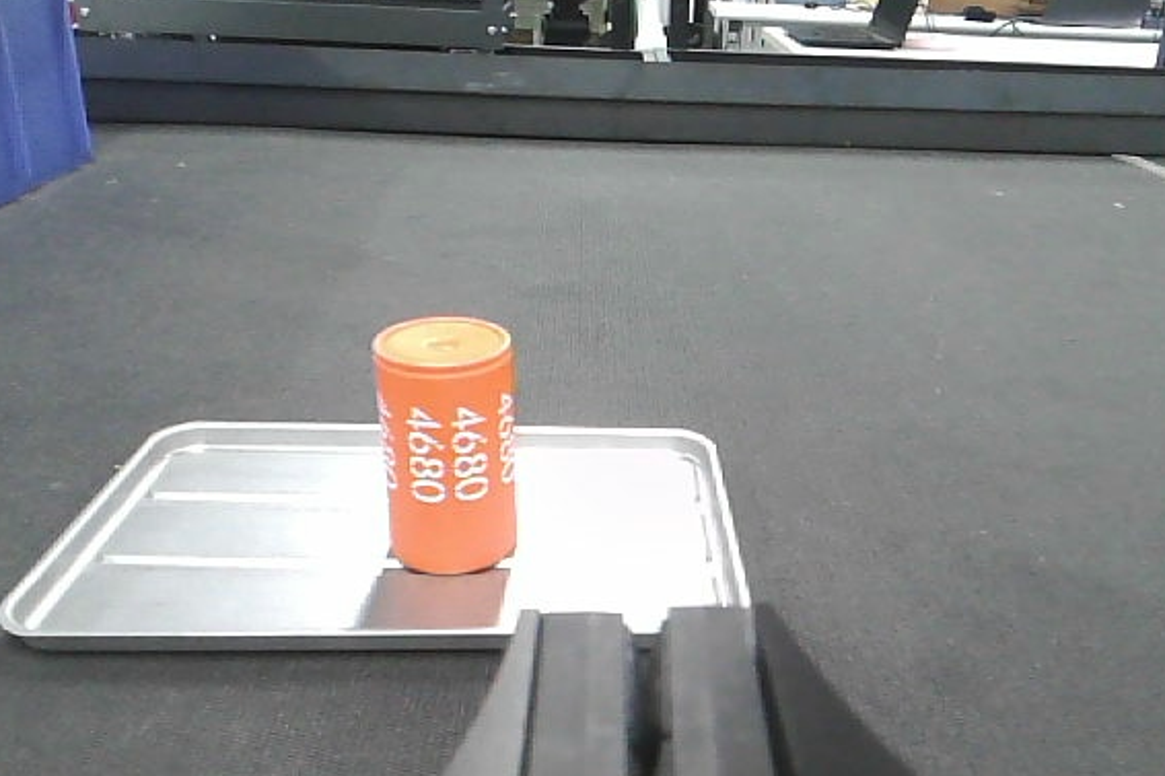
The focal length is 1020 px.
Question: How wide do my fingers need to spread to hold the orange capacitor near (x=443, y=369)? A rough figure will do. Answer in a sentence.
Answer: From the image, the width of the orange capacitor near (x=443, y=369) is estimated at 4 centimeters.

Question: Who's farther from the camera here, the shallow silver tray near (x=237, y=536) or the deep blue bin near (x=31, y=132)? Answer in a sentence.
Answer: Depth comparison of the shallow silver tray near (x=237, y=536) and the deep blue bin near (x=31, y=132): the farther is the deep blue bin.

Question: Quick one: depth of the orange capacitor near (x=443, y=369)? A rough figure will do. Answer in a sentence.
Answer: The camera is separated from the orange capacitor near (x=443, y=369) by 33 centimeters.

